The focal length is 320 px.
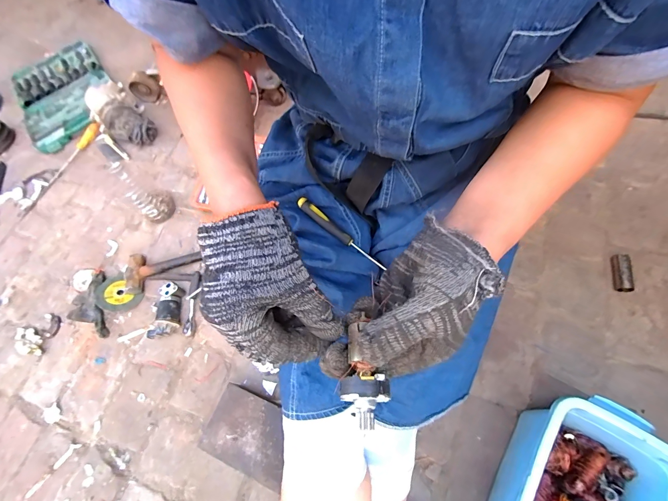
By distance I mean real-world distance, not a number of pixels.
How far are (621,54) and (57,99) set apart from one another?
1.525m

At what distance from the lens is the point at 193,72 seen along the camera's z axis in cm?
28.5

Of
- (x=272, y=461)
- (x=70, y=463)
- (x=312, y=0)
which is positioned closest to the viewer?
(x=312, y=0)

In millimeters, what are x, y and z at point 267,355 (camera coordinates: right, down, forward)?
(-46, 72, 218)

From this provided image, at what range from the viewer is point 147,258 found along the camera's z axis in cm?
81.8

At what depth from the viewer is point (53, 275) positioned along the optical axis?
837mm

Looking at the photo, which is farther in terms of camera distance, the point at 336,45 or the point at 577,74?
the point at 577,74

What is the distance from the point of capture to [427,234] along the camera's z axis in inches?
9.96

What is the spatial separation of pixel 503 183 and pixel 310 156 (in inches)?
8.91

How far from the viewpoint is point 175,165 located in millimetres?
958

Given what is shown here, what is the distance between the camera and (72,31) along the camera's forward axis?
1327mm

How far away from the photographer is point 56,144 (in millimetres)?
1009

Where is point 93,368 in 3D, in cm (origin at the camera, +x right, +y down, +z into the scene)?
(-54.6, 26.8, 72.0)

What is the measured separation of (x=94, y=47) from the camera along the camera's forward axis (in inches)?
48.65

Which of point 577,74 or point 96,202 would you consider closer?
point 577,74

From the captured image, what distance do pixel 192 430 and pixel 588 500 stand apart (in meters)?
0.698

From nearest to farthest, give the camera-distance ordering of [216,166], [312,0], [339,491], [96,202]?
[312,0]
[216,166]
[339,491]
[96,202]

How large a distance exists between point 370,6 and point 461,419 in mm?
653

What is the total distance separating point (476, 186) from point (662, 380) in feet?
2.095

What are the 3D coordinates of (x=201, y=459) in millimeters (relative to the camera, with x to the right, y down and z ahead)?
(-262, 412, 627)

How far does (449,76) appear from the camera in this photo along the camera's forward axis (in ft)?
0.787

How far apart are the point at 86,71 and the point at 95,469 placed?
51.62 inches
